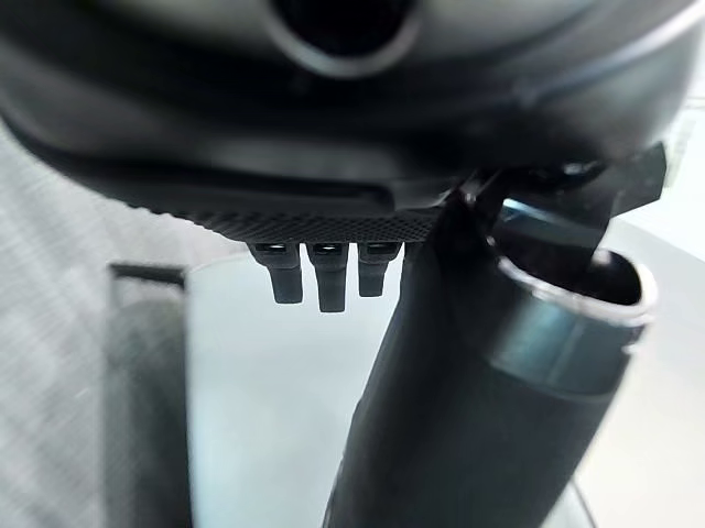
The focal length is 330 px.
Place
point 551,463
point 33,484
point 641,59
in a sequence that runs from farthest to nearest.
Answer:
point 33,484 → point 551,463 → point 641,59

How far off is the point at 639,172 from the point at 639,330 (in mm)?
29

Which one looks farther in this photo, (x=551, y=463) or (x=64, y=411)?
(x=64, y=411)

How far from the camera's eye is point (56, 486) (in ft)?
1.095

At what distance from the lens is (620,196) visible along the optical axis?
0.062 m

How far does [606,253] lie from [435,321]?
35 millimetres

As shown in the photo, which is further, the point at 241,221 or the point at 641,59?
the point at 241,221

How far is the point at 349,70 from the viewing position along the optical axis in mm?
45

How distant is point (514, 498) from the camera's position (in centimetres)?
6.7

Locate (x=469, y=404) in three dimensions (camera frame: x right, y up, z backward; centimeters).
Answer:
(1.9, -2.4, -6.3)

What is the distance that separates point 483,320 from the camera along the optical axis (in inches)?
2.35

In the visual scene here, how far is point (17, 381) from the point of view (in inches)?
12.19

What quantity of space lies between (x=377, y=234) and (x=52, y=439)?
44.7cm

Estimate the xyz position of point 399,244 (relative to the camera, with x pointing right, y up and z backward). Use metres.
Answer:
(0.010, 0.012, -0.117)

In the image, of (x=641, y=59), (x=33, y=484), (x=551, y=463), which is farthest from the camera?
(x=33, y=484)

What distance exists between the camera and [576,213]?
0.204 feet

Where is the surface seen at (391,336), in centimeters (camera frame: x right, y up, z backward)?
(0.5, -1.4, -8.0)

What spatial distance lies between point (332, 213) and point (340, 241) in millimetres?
34

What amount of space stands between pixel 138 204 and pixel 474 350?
0.069 meters

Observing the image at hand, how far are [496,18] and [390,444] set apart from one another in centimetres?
7.9

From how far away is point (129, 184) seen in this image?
0.057 metres

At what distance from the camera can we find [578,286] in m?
0.065
